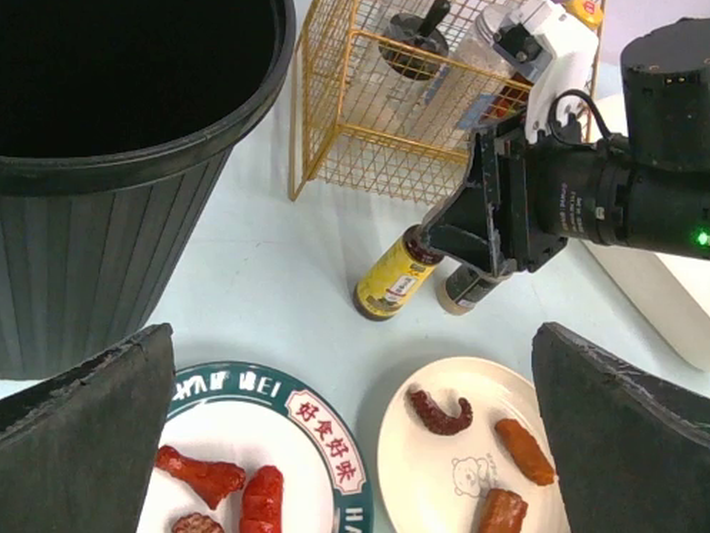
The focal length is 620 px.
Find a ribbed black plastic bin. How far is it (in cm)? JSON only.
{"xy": [19, 69], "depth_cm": 40.5}
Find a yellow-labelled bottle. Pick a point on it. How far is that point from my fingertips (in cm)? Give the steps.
Where the fingertips would meet: pixel (352, 338), depth: about 14.9 cm
Yellow-labelled bottle: pixel (402, 269), depth: about 49.6 cm
Forward = object depth - fingertip depth = 49.6 - 14.9 = 34.7 cm
Right of the fingertips: about 3.7 cm
Down from the fingertips: about -1.1 cm
Total distance = sqrt(forward^2 + right^2 + down^2) = sqrt(34.7^2 + 3.7^2 + (-1.1)^2) = 34.9 cm
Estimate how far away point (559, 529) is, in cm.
51.1
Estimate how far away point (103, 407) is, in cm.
10.7
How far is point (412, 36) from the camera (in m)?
0.543
